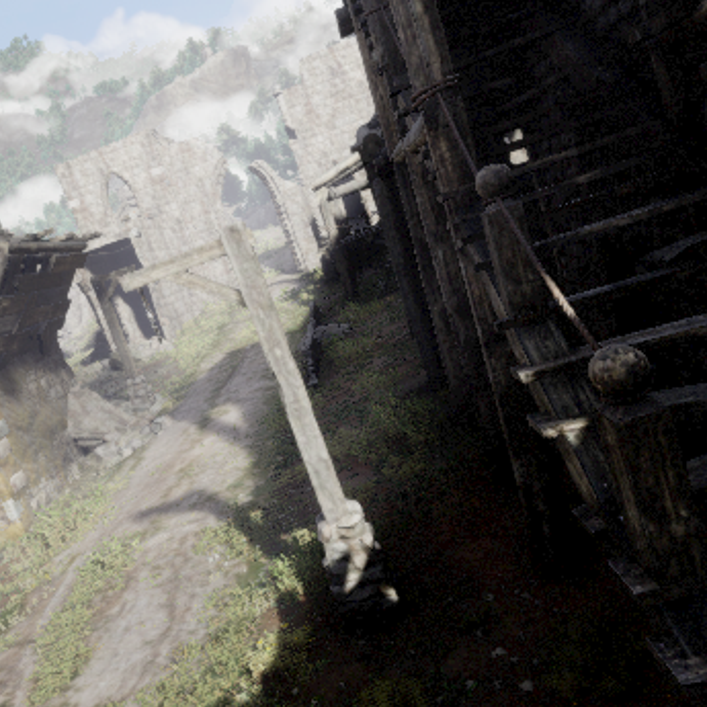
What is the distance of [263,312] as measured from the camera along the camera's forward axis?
7.20 meters

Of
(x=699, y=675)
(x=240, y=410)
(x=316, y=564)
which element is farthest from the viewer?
(x=240, y=410)

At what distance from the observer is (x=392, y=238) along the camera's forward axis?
1415 cm

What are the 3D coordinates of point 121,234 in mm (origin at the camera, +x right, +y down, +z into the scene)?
(-11774, -5998, 31840)

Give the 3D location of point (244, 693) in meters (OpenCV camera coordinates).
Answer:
(-1.22, 3.69, 7.09)

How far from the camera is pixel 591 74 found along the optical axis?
24.9 ft

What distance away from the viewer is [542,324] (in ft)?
17.8

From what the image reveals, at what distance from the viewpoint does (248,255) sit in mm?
7087

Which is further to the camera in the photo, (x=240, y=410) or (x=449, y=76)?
(x=240, y=410)

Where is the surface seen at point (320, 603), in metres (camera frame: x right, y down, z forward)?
(-0.47, 3.19, 8.42)

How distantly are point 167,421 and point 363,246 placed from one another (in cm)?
1924

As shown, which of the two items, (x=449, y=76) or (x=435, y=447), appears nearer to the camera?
(x=449, y=76)

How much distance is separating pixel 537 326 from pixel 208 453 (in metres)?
11.2

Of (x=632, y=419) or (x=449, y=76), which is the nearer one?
(x=632, y=419)

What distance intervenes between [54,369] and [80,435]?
7.05 feet

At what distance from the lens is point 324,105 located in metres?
35.8

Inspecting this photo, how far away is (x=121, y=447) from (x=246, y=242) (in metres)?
12.5

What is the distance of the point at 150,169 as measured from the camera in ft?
117

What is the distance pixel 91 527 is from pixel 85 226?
28046 millimetres

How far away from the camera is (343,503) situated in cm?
764

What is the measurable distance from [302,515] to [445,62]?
7.40 m

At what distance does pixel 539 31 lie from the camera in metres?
8.06

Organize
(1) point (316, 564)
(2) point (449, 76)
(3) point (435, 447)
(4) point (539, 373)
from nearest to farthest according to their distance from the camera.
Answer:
(4) point (539, 373) → (2) point (449, 76) → (1) point (316, 564) → (3) point (435, 447)
